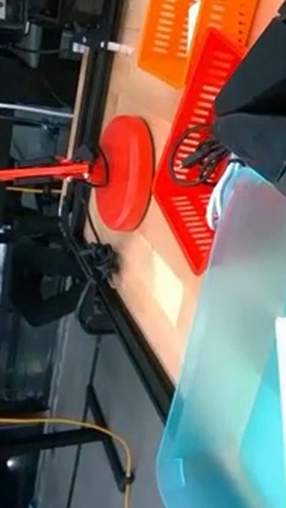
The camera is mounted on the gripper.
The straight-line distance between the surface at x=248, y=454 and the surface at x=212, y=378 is seven centimetres.
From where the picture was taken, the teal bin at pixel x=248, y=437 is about forty centimetres away.
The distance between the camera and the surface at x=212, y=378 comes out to thirty-seven centimetres.
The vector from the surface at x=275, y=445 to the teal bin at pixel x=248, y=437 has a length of three centimetres.
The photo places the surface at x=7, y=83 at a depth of ninety-seven centimetres.
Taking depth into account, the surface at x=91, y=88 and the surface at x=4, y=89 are thirty-two centimetres apart.
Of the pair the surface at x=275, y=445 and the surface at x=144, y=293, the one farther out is the surface at x=144, y=293.
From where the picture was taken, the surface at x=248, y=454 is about forty centimetres away.
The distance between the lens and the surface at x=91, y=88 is seventy-five centimetres.
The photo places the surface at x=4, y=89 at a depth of ninety-eight centimetres.
